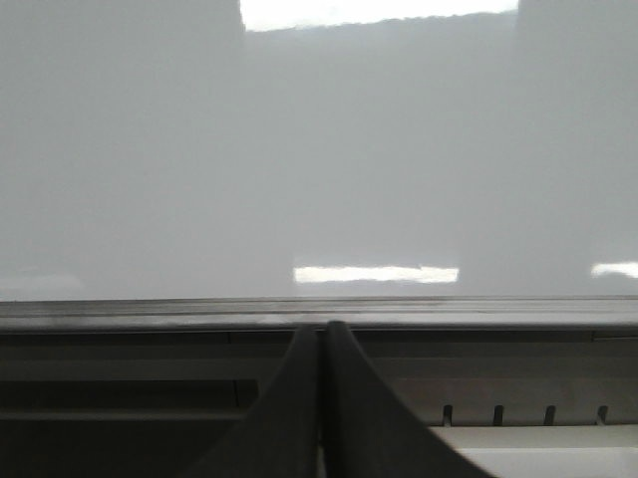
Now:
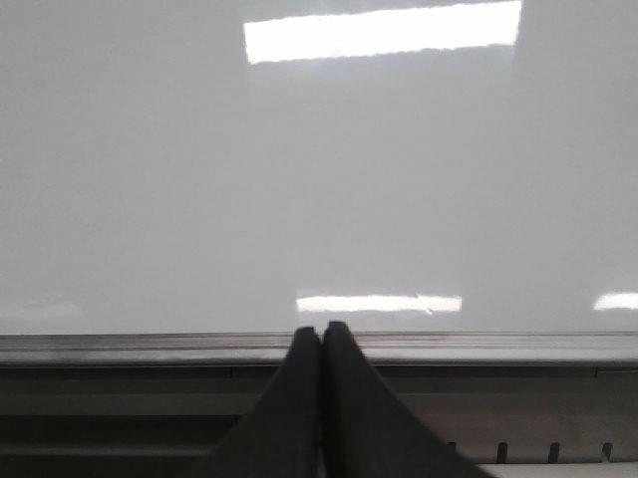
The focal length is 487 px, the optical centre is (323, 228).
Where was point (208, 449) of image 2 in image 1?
[207, 413]
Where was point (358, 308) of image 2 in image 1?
[356, 273]
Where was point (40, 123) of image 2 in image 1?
[27, 85]
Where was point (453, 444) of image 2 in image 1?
[449, 407]
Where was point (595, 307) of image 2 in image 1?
[595, 271]
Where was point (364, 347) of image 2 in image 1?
[362, 312]
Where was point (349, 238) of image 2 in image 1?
[347, 203]
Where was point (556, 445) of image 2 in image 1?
[552, 408]
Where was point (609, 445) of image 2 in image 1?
[605, 408]
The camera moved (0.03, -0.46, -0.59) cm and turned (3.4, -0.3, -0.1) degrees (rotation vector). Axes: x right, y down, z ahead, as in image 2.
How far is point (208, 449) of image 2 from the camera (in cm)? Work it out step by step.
Same point in image 1: (207, 413)
Lens distortion: small
Without the rotation = (207, 413) rotated by (-3.4, 0.3, 0.1) degrees = (206, 446)
Parallax in y = 446 - 449 = -3 px, too small to triangulate
Depth ≈ 39.5 cm
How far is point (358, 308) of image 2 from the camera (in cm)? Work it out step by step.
Same point in image 1: (356, 273)
Lens distortion: small
Without the rotation = (356, 273) rotated by (-3.4, 0.3, 0.1) degrees = (359, 302)
Parallax in y = 302 - 308 = -6 px, too small to triangulate
Depth ≈ 32.6 cm
